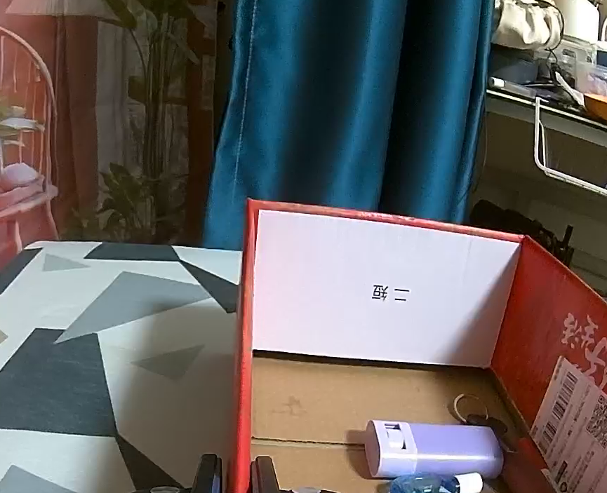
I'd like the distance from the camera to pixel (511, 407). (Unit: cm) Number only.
33.8

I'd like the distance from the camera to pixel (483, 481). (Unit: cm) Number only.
26.1

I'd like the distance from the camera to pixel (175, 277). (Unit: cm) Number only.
50.4

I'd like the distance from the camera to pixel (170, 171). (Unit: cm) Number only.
117.9

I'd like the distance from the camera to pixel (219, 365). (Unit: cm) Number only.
37.0

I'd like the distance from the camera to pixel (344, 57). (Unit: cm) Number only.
70.2

